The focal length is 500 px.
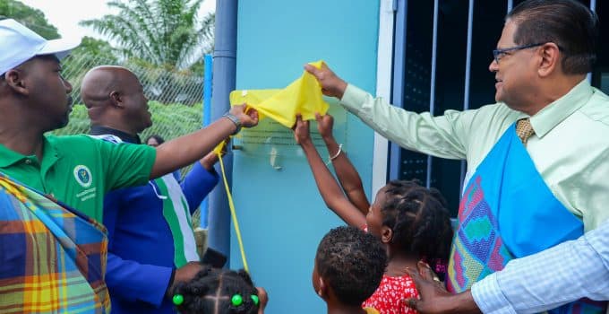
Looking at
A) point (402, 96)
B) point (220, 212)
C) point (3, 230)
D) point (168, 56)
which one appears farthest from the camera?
point (168, 56)

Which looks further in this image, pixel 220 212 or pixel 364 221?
pixel 220 212

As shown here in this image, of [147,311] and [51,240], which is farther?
[147,311]

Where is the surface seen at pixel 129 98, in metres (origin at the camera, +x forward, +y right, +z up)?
(2.14, -0.75, 0.25)

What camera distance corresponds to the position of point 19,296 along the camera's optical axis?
1364 mm

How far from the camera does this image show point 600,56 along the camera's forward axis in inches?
132

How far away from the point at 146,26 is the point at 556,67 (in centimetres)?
1337

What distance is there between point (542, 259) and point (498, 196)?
0.78 feet

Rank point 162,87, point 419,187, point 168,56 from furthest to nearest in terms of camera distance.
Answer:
point 168,56 → point 162,87 → point 419,187

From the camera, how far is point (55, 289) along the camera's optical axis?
1.44 m

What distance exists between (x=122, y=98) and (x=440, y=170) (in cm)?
207

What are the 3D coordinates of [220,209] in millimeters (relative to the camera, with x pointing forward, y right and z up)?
(2781, -464, -290)

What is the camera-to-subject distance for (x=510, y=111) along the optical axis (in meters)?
1.80

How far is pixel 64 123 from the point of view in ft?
5.50

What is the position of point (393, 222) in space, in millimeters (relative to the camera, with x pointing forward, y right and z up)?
(1847, 328, -239)

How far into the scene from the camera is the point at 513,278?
1.46 m

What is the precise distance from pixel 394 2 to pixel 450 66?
1.20m

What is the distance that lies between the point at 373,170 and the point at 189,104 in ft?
18.4

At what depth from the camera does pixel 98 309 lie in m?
1.57

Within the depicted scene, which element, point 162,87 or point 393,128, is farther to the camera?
point 162,87

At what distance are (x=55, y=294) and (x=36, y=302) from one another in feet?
0.18

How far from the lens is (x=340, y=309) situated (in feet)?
5.21

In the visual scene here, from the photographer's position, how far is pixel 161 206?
2.07 m
